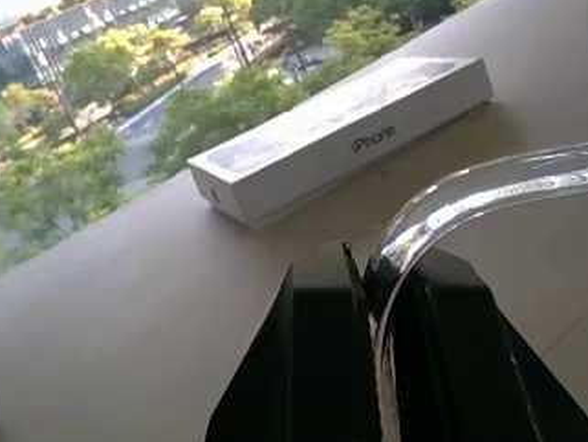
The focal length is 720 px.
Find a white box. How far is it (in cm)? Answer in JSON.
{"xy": [279, 164], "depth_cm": 41.6}
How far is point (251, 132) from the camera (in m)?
0.503
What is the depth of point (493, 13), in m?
0.670
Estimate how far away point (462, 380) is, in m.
0.067
